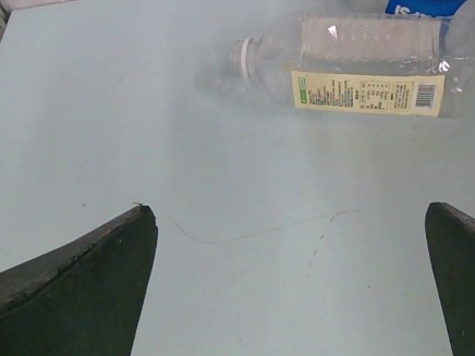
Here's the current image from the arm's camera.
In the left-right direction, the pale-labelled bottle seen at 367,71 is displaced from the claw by 7.0 cm right.
